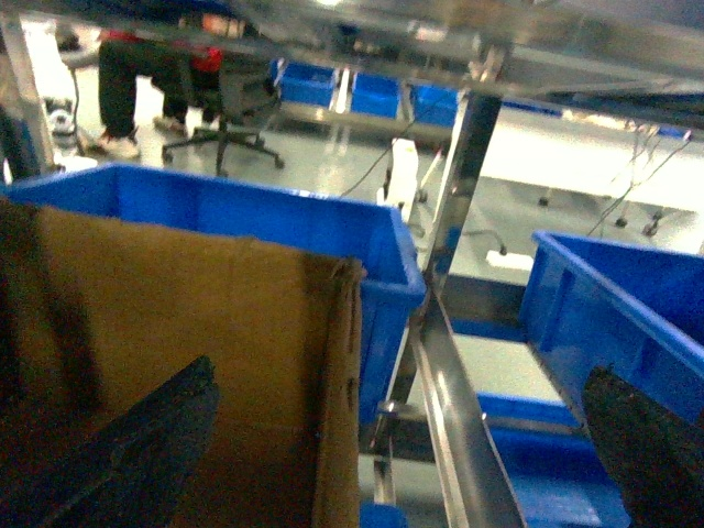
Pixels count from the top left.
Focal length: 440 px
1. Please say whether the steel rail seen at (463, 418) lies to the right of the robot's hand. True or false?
True
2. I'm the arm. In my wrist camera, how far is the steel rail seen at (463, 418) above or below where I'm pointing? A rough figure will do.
31 cm down
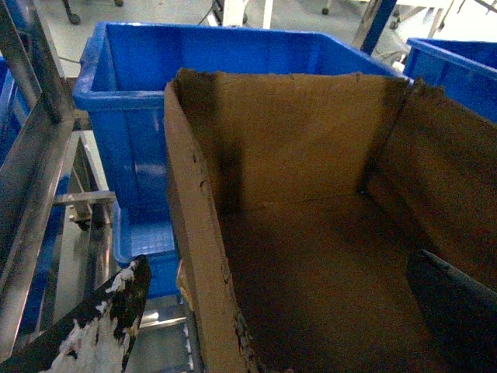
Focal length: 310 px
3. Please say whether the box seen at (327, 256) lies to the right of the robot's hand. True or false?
True
